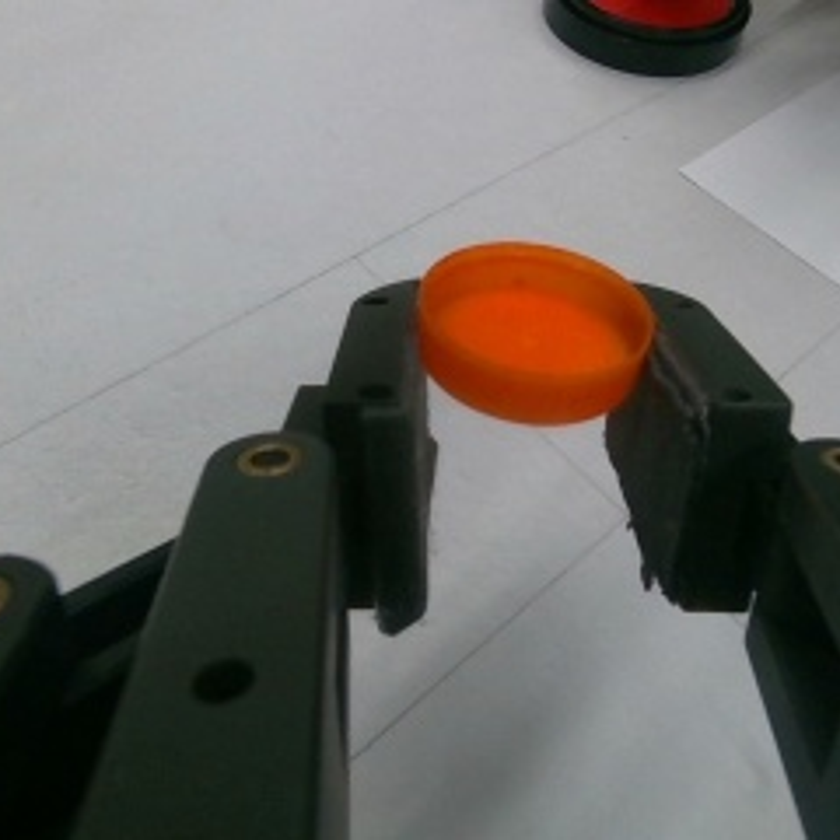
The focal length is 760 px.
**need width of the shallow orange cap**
Just about 3.0 cm.

